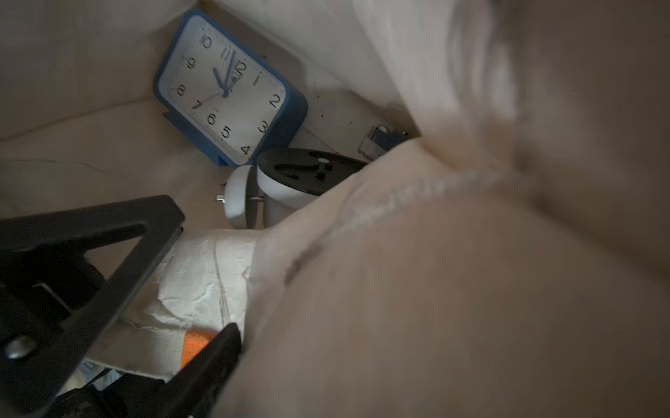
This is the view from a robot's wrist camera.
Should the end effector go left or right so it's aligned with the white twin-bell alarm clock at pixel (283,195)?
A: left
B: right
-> A
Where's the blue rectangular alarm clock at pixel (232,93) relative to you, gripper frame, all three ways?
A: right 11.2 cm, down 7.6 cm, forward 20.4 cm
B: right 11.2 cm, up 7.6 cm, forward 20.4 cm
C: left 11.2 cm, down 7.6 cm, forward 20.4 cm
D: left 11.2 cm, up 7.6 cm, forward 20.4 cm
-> D
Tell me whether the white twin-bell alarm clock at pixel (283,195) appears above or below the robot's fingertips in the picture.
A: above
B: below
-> A
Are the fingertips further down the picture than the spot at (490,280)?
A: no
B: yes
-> B
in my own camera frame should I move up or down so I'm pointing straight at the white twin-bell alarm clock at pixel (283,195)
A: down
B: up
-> B
